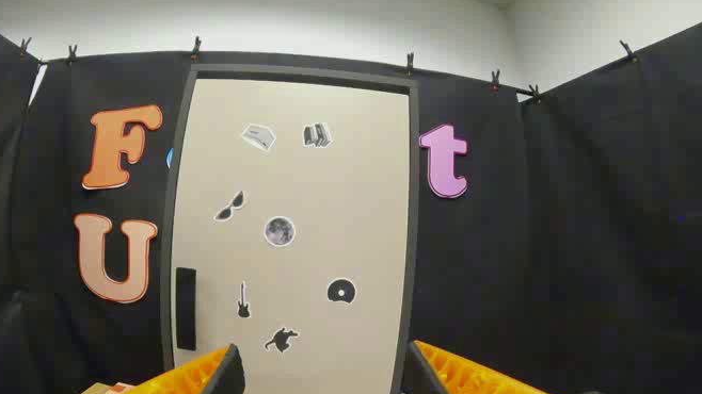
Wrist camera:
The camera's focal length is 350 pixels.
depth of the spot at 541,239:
86.3 centimeters
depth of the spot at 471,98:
89.9 centimeters
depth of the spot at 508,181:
87.7 centimeters
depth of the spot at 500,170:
87.5 centimeters
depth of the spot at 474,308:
78.4 centimeters
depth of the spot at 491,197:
84.9 centimeters
